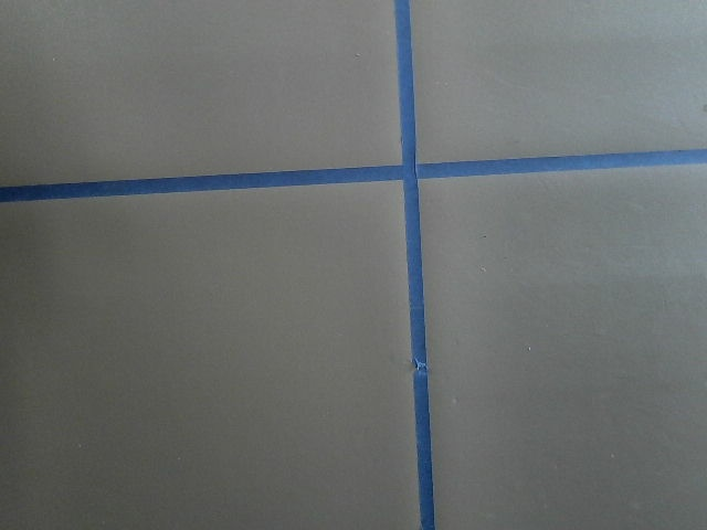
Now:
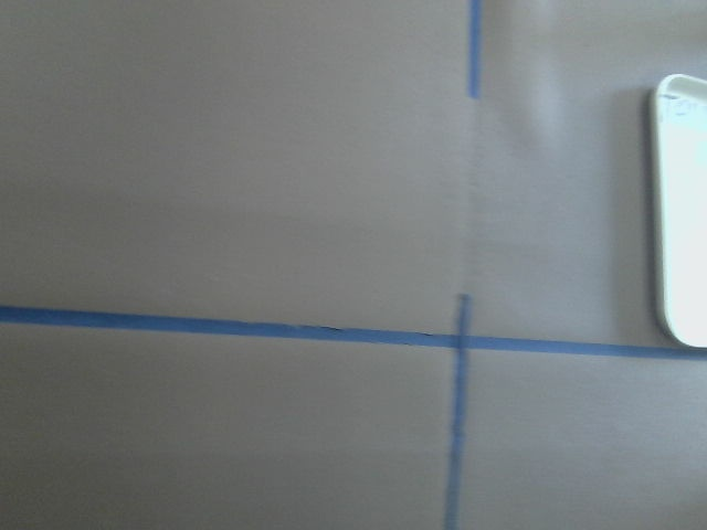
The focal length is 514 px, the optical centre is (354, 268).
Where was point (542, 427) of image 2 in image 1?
out of view
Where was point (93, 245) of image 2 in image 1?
[566, 92]
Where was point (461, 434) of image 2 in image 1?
out of view
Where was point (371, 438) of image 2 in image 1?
out of view
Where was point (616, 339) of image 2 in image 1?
out of view
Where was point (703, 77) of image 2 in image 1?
out of view
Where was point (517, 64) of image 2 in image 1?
out of view
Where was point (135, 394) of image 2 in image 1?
[620, 227]
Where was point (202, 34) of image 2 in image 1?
out of view
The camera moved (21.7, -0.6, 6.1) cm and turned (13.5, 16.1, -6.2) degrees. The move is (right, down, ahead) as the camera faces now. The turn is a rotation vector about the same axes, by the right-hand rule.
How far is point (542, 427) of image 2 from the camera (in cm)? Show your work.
In image 1: out of view, so can't triangulate
Depth: about 41.4 cm
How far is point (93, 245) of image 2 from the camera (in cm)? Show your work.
In image 1: (566, 92)
Lens distortion: small
Corrected for the turn = (566, 92) rotated by (-13.5, -16.1, 6.2) degrees = (414, 241)
Shift in x = 414 - 93 = 321 px
Pixels from centre = 414 - 354 = 60 px
Depth = (focal length * move right - pixels from centre * move ahead) / shift = (514 * 21.7 - 60 * 6.1) / 321 = (11153.8 - 366) / 321 = 10787.8 / 321 = 33.6 cm
